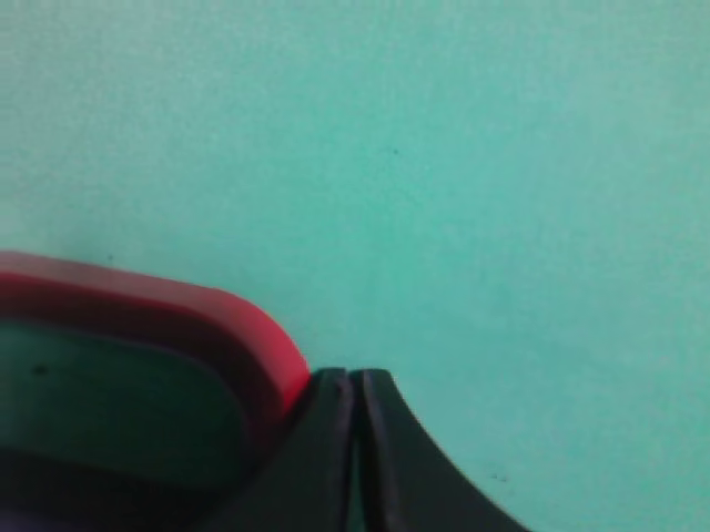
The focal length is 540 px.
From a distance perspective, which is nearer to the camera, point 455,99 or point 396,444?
point 396,444

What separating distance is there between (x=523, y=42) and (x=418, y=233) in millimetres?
46

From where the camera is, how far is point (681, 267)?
0.12 meters

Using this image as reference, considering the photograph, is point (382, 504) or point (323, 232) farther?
point (323, 232)

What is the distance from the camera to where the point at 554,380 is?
122 mm

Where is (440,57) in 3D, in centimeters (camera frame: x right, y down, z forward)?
(1.8, -4.0, 11.7)

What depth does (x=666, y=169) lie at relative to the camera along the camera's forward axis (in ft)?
0.38

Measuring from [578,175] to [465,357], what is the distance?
4.7cm

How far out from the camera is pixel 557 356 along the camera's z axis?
12.1 cm

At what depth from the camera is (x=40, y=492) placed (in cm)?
12.6

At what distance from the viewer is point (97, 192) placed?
0.13 metres

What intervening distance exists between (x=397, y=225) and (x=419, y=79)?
3.2cm

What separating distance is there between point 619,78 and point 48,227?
13.1 cm

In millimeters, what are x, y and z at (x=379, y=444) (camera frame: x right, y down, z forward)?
(3, 30, 83)

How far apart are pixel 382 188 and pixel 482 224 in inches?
0.92

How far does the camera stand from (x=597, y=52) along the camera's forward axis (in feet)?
0.37

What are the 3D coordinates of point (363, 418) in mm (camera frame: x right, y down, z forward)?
(1, 30, 94)

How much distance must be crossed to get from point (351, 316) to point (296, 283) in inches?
0.57

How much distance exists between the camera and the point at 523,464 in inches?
4.91

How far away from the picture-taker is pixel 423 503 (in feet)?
0.23
